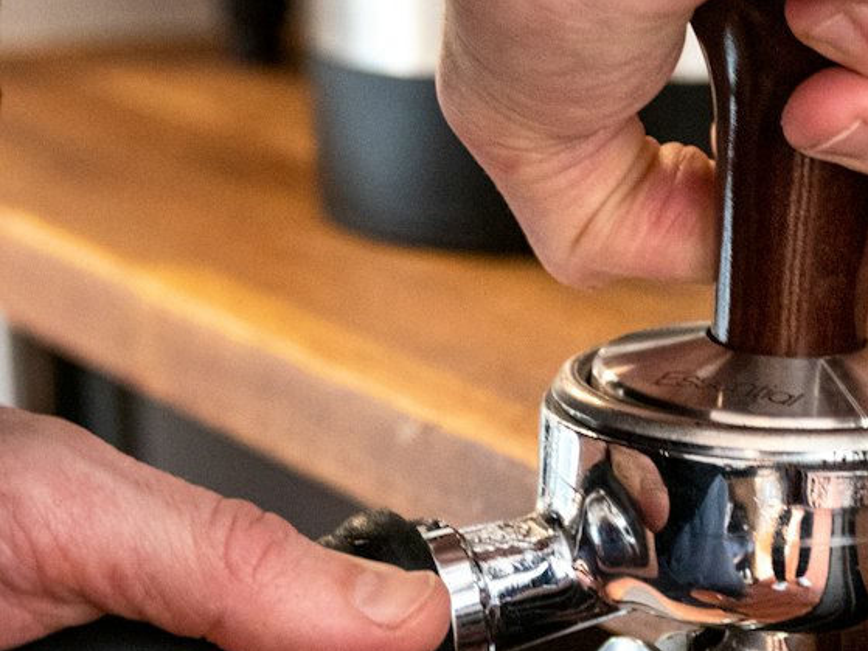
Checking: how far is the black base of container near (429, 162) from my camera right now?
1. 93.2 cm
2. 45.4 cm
1
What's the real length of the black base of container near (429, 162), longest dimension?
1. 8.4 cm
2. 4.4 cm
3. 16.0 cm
1
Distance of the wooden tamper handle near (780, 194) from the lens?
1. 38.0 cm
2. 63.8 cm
2
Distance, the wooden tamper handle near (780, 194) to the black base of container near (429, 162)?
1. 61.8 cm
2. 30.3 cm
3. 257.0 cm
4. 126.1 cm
2
